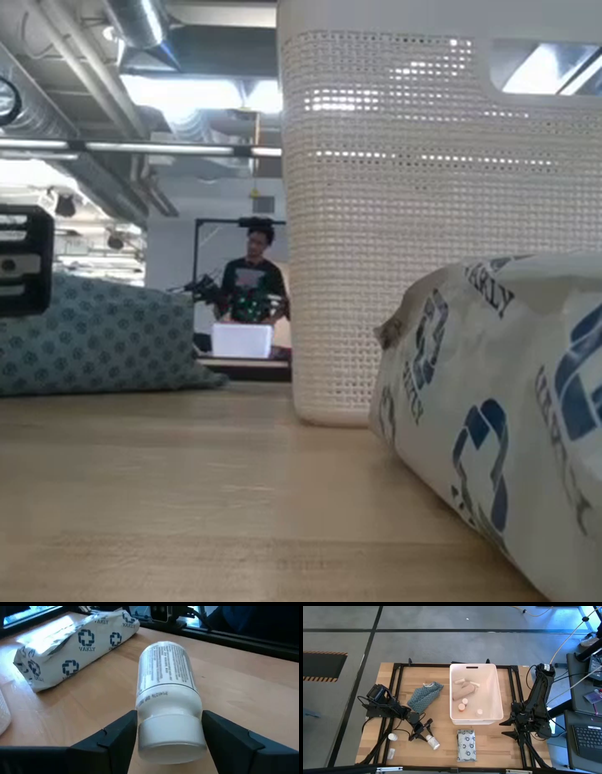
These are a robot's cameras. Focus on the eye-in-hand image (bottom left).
depth of the white pill bottle at <168, 699>
Use centimetres.
Answer: 9.6 cm
Which one is closer up, the surface at <146, 721> or the surface at <168, 635>?
Answer: The surface at <146, 721>
what depth is the surface at <114, 637> at
Use centimetres.
Answer: 24.8 cm
What's the camera depth reading for the surface at <34, 692>? Use centimetres.
Answer: 20.8 cm
What distance is there between the surface at <25, 675> and the surface at <114, 637>? Use centimetres.
Answer: 15.9 cm
